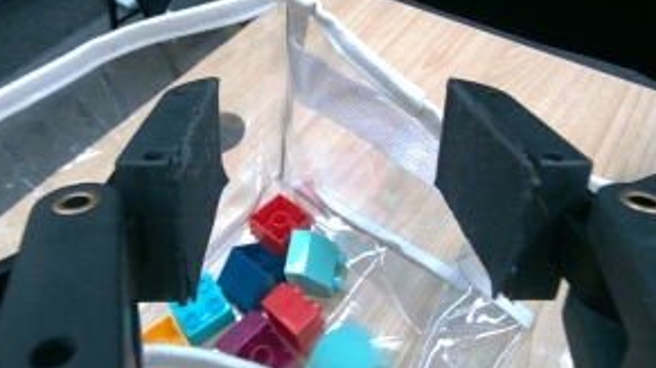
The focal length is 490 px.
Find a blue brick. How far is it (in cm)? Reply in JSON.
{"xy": [253, 274], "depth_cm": 30.9}
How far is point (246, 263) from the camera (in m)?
0.313
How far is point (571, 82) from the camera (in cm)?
43.3
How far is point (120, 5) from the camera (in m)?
1.664
